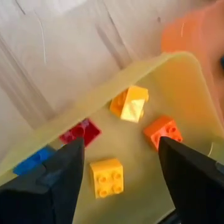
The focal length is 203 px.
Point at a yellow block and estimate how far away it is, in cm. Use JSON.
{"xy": [106, 177], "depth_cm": 20.5}
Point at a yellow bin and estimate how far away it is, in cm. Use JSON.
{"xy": [181, 93], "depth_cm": 19.4}
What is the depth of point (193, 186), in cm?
7.8
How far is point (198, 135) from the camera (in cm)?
21.6
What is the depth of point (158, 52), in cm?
21.4
